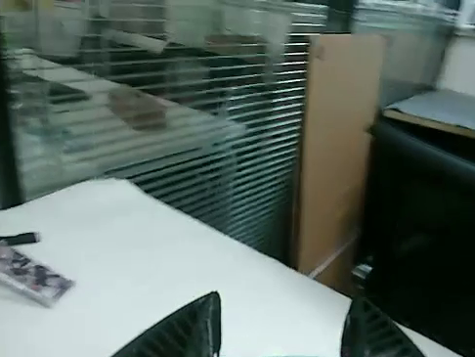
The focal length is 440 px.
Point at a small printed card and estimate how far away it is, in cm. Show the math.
Position in the image: (21, 266)
Opposite edges: (13, 290), (30, 258)
Span in pixels = sqrt((30 - 13)^2 + (290 - 258)^2) = 36 px
Real span ≈ 4.3 cm
Distance from the camera = focal length * real span / span in pixels = 440 * 4.3 / 36 = 52.6 cm
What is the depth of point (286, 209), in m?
1.200
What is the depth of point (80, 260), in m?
0.557
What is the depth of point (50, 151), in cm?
69.3
